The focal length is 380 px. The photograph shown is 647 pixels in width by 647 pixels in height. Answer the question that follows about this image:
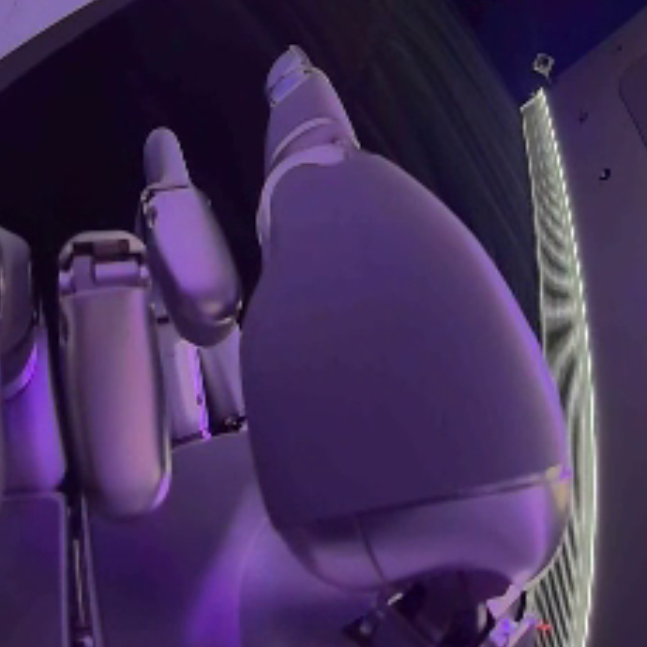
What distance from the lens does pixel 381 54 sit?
1137 mm

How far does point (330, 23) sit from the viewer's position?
0.963m

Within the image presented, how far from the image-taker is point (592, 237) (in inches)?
59.71

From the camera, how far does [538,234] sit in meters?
1.797

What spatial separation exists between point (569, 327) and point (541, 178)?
874 mm

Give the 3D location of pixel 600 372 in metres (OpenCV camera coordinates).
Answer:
(1.044, 0.202, 1.257)

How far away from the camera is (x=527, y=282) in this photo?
1575mm

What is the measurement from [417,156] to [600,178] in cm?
120.4

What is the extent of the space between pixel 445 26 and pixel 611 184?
1.119 metres

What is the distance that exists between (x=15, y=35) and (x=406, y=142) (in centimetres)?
108.3

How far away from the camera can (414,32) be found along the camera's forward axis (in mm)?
1434

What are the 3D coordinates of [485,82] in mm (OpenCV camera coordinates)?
(1020, -1105, 1983)

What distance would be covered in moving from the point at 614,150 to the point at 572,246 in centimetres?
51.3

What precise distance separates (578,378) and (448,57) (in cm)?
132.8

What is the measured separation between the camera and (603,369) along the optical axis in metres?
1.248

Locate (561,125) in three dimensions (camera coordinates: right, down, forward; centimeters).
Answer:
(152.4, -89.3, 198.2)

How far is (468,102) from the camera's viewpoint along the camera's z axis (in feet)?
5.352

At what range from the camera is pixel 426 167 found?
1.149 meters
